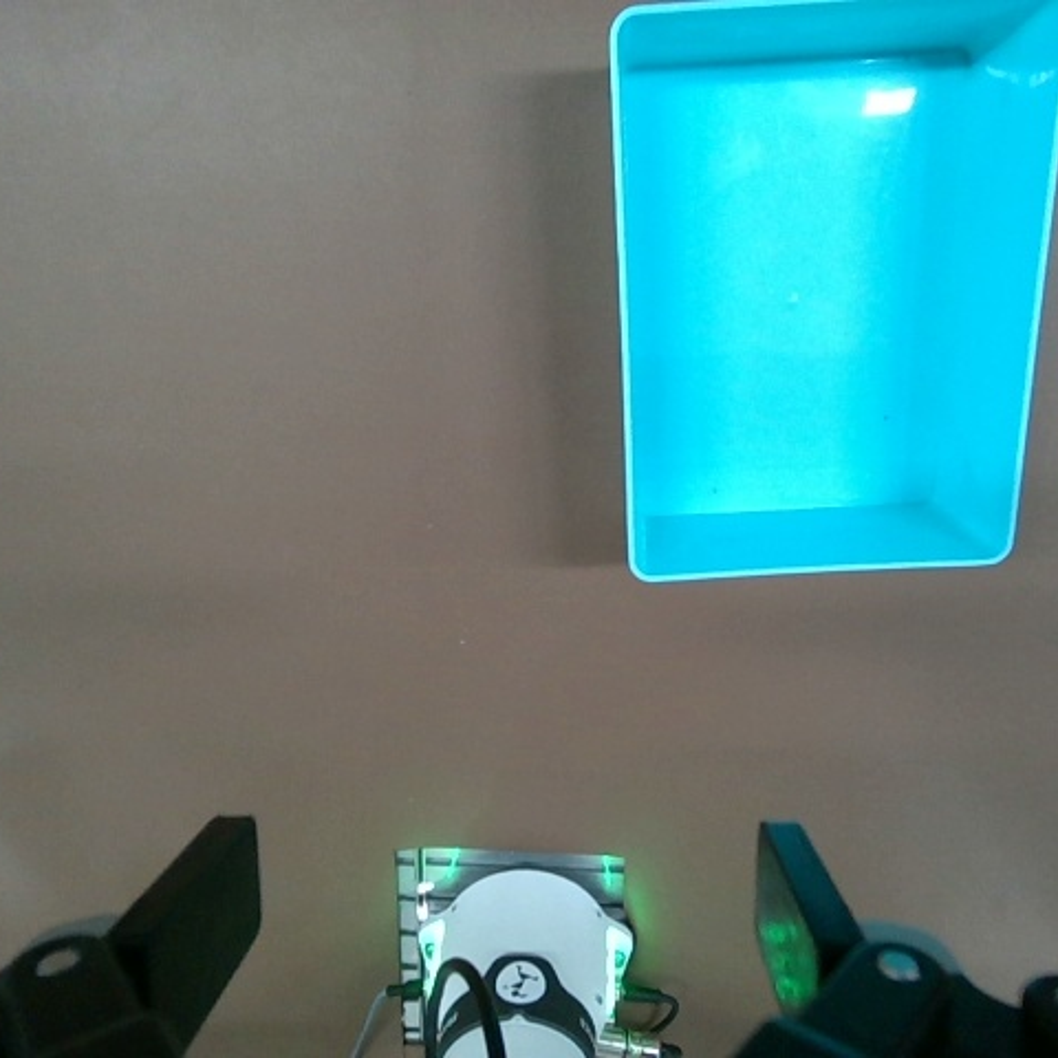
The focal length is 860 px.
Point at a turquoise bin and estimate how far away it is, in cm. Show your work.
Position in the image: (838, 164)
Endpoints: (619, 293), (1040, 281)
Span in pixels = sqrt((1040 - 619)^2 + (293 - 281)^2) = 421 px
Actual span ≈ 25.6 cm
Depth = focal length * actual span / span in pixels = 860 * 25.6 / 421 = 52.3 cm
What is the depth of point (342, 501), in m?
0.631
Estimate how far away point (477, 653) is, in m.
0.671
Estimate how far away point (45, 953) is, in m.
0.106
